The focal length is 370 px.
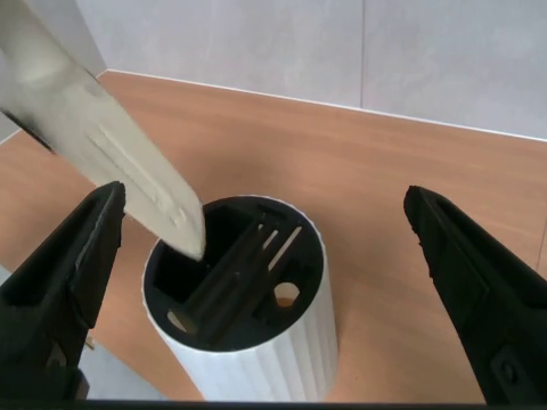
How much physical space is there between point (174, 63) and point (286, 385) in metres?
0.853

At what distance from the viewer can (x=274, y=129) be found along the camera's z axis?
0.766 m

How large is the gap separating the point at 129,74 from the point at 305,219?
0.959 metres

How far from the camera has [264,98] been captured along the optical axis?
0.848 m

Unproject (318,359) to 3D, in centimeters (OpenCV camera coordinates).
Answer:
(3.7, 12.8, 31.4)

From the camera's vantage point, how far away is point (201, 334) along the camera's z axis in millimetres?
255

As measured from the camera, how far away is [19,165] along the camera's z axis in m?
0.840

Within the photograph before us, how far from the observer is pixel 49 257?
8.1cm

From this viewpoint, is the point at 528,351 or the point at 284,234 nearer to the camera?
the point at 528,351

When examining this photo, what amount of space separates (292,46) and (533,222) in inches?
19.48

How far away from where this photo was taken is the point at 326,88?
0.754 m

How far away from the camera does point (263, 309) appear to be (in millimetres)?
269

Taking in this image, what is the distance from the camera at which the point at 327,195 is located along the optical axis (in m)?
0.613

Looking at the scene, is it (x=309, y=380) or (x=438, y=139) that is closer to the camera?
(x=309, y=380)

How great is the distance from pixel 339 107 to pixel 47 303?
0.761m

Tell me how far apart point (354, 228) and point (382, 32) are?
1.082 ft

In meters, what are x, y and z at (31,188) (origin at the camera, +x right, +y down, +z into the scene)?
(-0.529, -0.036, 0.767)

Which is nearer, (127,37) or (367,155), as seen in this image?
(367,155)

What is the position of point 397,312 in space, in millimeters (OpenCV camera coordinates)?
(147, 130, 463)

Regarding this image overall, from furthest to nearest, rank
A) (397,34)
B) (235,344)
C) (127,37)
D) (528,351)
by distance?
(127,37) > (397,34) > (235,344) > (528,351)

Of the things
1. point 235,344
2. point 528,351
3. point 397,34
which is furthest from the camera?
point 397,34

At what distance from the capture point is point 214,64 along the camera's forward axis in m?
0.857

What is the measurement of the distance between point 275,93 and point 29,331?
81.3cm
